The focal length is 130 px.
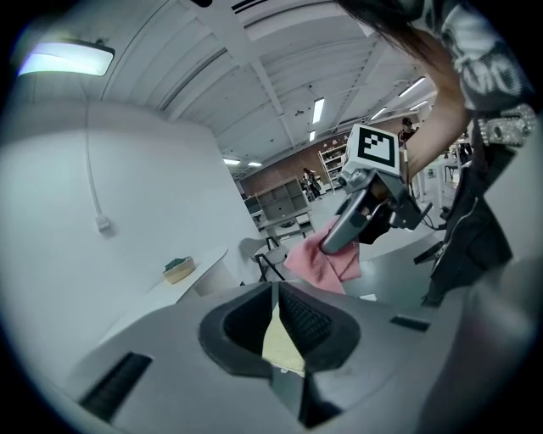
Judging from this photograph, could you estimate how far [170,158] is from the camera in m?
1.154

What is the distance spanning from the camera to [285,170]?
16.804 feet

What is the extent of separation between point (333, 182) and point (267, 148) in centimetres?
303.1

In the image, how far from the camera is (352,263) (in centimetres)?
16.9

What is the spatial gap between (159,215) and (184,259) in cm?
54.6

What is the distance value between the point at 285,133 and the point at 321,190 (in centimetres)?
266.7

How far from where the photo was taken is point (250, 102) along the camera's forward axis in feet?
6.071

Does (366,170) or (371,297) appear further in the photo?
(371,297)

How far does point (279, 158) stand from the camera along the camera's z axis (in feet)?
16.730

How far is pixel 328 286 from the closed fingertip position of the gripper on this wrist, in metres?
0.099

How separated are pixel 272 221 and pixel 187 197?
158.6cm

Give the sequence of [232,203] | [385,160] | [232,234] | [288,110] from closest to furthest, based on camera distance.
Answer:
1. [385,160]
2. [232,234]
3. [232,203]
4. [288,110]

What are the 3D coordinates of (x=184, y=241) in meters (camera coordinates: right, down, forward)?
(-0.849, 0.224, 1.079)

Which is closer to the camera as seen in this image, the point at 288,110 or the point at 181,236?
the point at 181,236

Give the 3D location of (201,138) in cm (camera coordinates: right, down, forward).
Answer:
(-116.8, -130.5, 174.1)

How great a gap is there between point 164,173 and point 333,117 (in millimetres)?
5143

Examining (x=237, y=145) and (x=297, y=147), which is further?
(x=297, y=147)

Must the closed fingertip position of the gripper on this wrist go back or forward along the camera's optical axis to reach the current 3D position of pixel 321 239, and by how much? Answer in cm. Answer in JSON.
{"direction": "forward", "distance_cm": 7.2}

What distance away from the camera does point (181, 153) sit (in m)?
1.306

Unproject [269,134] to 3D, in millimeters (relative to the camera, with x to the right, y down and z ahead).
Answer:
(-108, -2626, 3588)

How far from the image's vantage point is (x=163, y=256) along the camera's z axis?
0.846 m

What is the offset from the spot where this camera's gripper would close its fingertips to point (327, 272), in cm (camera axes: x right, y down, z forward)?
(7.1, 2.5, 5.7)

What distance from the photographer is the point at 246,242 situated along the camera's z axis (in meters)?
1.873

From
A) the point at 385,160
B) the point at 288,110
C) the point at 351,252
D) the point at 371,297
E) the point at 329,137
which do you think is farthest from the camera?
the point at 329,137

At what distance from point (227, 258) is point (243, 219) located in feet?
2.638

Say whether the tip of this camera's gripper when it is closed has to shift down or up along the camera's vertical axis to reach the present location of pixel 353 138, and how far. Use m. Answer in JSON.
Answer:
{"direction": "up", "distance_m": 0.158}

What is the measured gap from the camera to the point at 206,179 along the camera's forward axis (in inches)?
63.86
